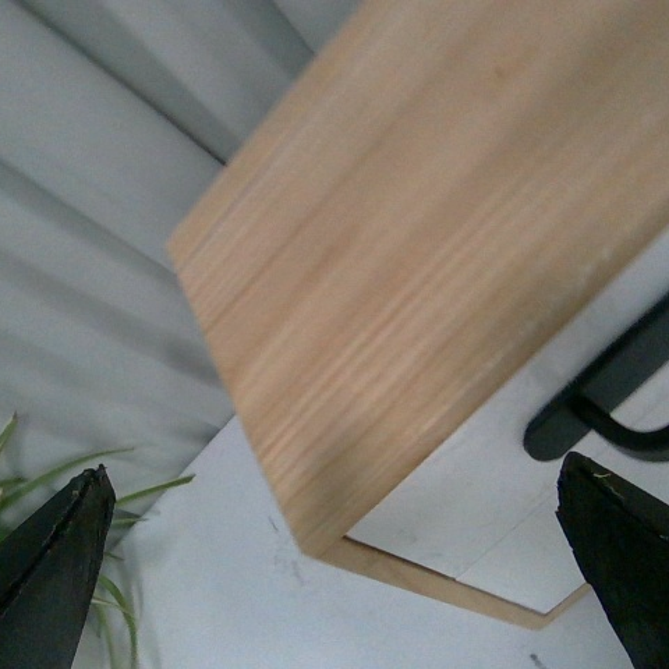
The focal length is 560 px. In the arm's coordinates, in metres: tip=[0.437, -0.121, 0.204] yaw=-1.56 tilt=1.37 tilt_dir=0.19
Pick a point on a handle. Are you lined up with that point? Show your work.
Handle: at (622, 399)
Spot straight below the gripper: (473, 571)
Error right in the image ≈ 0.048 m
Error up in the image ≈ 0.057 m
Image right, in the arm's axes = (cos(yaw), sin(yaw)) = (cos(-1.56), sin(-1.56)) = (0.011, -1.000)
Image up, in the arm's axes = (-sin(yaw), cos(yaw)) = (1.000, 0.011)
Move = error right · image right + error up · image up = 0.048 · (0.011, -1.000) + 0.057 · (1.000, 0.011) = (0.058, -0.047) m
Target = tip + move = (0.437, -0.121) + (0.058, -0.047) = (0.495, -0.168) m
Length of the move = √(0.058² + (-0.047)²) = 0.075 m
Lined up (within 0.02 m)? 0.075 ≥ 0.02, so no
